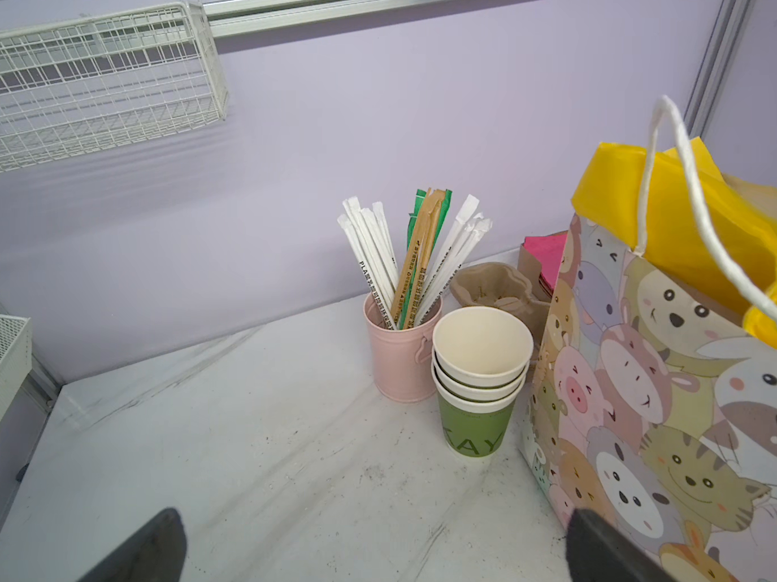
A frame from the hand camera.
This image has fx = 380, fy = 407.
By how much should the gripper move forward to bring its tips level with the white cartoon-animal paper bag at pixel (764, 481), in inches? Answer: 2.0 inches
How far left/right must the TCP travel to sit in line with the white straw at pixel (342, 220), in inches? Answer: left by 1.5 inches
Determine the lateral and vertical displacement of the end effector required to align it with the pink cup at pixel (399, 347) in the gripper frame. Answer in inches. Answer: right by 1.1 inches; down by 5.3 inches
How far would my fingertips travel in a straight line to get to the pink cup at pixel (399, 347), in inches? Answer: 13.2 inches
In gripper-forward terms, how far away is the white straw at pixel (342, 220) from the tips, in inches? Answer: 15.3 inches
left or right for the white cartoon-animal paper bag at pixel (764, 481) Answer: right
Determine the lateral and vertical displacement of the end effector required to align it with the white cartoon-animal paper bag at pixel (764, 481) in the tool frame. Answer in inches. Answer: right by 6.4 inches; down by 1.6 inches
